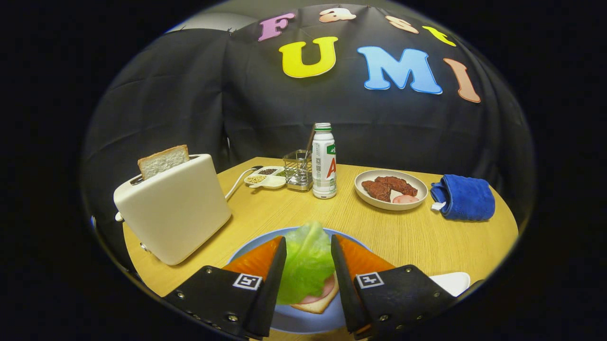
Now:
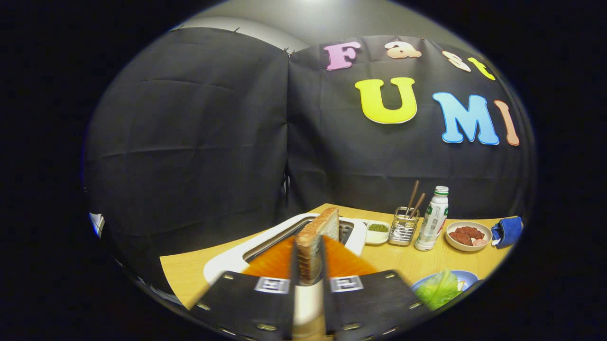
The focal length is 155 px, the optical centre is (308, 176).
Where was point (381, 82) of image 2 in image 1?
[303, 43]
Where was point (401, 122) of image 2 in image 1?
[318, 74]
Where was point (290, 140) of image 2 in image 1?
[224, 106]
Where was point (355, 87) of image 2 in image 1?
[279, 51]
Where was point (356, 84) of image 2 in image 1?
[280, 48]
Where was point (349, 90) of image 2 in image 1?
[274, 55]
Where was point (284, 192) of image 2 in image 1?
[225, 154]
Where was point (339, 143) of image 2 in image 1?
[262, 101]
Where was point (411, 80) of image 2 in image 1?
[335, 38]
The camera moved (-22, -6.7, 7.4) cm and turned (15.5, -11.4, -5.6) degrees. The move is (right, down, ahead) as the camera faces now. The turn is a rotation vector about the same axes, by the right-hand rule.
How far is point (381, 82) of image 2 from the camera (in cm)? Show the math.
In image 1: (303, 43)
Lens distortion: too large to triangulate
Depth: about 61.5 cm
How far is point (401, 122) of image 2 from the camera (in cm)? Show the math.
In image 1: (318, 74)
Lens distortion: too large to triangulate
Depth: about 59.5 cm
